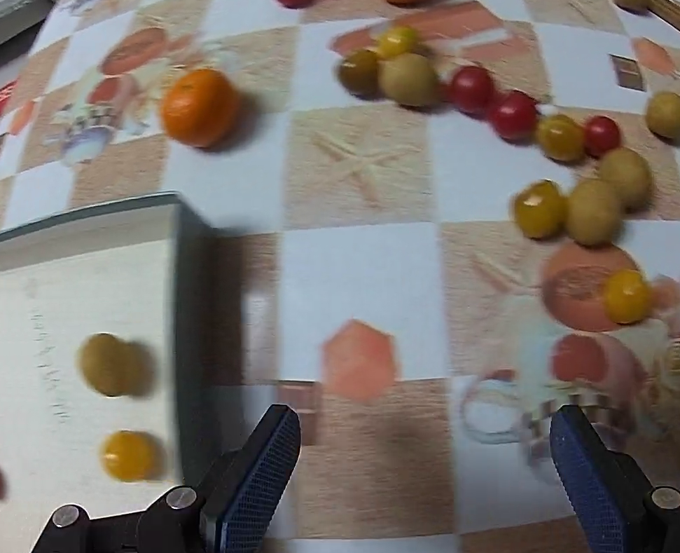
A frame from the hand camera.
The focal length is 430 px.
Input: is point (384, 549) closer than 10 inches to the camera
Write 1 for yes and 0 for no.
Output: 1
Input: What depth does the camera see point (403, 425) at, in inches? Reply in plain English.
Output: 6.2 inches or so.
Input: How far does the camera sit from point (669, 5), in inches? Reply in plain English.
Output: Approximately 7.5 inches.
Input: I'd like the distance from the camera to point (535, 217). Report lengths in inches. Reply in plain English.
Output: It's roughly 6.2 inches from the lens.
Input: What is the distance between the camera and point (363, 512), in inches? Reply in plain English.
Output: Close to 6.0 inches.
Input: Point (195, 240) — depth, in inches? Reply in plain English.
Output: Roughly 6.7 inches from the viewpoint.
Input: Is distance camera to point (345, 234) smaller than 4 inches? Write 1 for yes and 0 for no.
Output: 0
